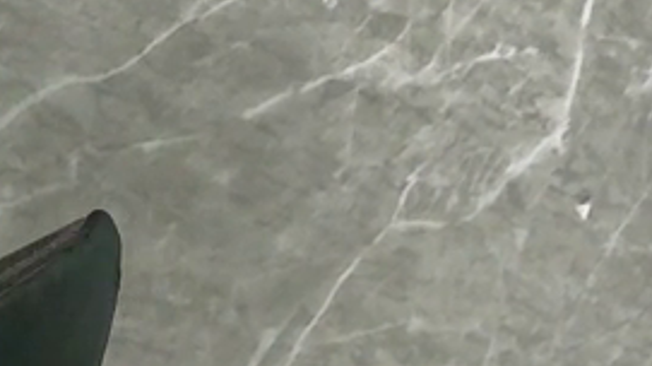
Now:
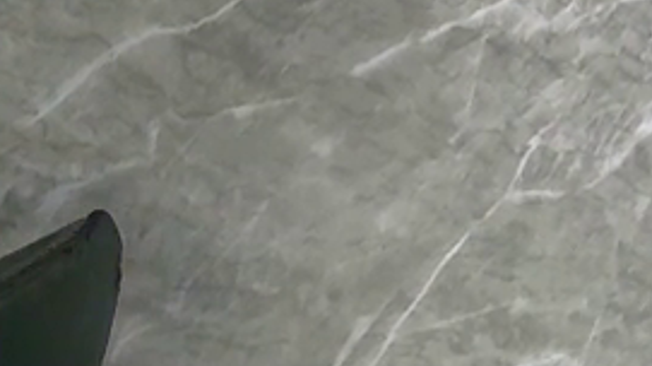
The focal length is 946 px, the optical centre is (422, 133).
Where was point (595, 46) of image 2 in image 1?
[458, 98]
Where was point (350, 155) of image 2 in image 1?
[246, 185]
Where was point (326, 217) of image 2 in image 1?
[228, 238]
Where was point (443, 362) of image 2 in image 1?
out of view
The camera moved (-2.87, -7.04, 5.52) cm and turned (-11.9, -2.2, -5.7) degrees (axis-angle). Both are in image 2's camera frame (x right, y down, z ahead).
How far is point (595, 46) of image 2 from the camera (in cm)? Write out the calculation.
Same point in image 1: (458, 98)
Lens distortion: small
Without the rotation = (458, 98) rotated by (11.9, 2.2, 5.7) degrees = (510, -97)
Shift in y = -97 - 46 = -143 px
Pixels from centre = -97 - 133 = -230 px
Depth = (focal length * move down - pixels from centre * move ahead) / shift = (946 * (-7.04) - (-230) * 5.52) / (-143) = (-6659.84 - (-1269.6)) / (-143) = -5390.24 / (-143) = 37.7 cm
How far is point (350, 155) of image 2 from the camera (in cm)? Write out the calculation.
Same point in image 1: (246, 185)
Lens distortion: small
Without the rotation = (246, 185) rotated by (11.9, 2.2, 5.7) degrees = (287, -28)
Shift in y = -28 - 155 = -183 px
Pixels from centre = -28 - 133 = -161 px
Depth = (focal length * move down - pixels from centre * move ahead) / shift = (946 * (-7.04) - (-161) * 5.52) / (-183) = (-6659.84 - (-888.72)) / (-183) = -5771.12 / (-183) = 31.5 cm
